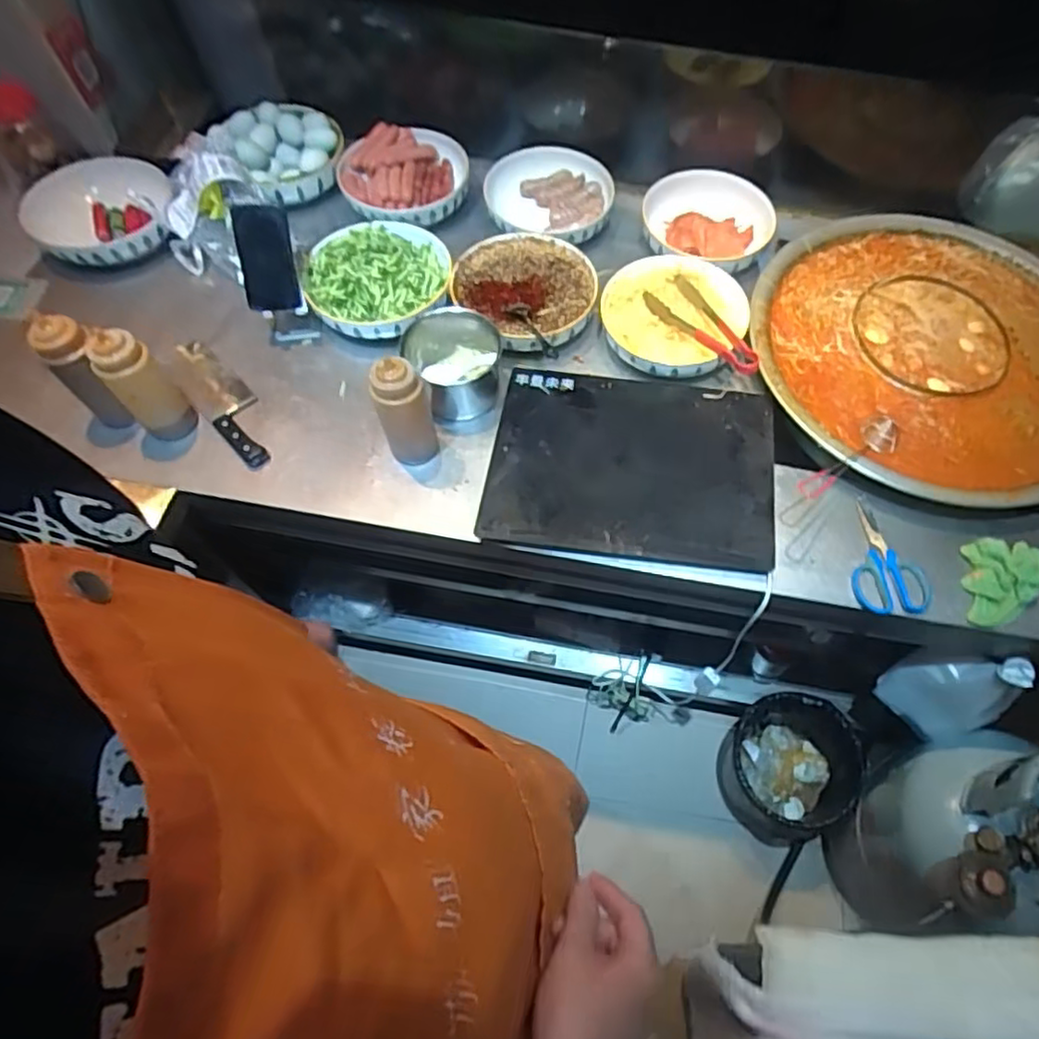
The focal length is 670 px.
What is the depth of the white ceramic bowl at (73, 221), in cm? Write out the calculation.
Edges: (17, 210), (166, 210)
True span parallel to the image plane ≈ 24.1 cm
Span in pixels = 166 − 17 = 149 px
Distance = focal length × true span ÷ span in pixels = 670 × 24.1 ÷ 149 = 108.4 cm
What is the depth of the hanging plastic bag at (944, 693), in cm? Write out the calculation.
Edges: (872, 692), (1034, 683)
True span parallel to the image plane ≈ 25.6 cm
Span in pixels = √((1034 − 872)² + (692 − 683)²) = 162 px
Distance = focal length × true span ÷ span in pixels = 670 × 25.6 ÷ 162 = 105.9 cm
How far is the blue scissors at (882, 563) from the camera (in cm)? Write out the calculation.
Edges: (856, 509), (931, 596)
True span parallel to the image plane ≈ 15.6 cm
Span in pixels = √((931 − 856)² + (596 − 509)²) = 115 px
Distance = focal length × true span ÷ span in pixels = 670 × 15.6 ÷ 115 = 90.9 cm
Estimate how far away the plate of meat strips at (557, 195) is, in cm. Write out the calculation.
Edges: (483, 195), (614, 195)
True span parallel to the image plane ≈ 22.8 cm
Span in pixels = 614 − 483 = 131 px
Distance = focal length × true span ÷ span in pixels = 670 × 22.8 ÷ 131 = 116.6 cm
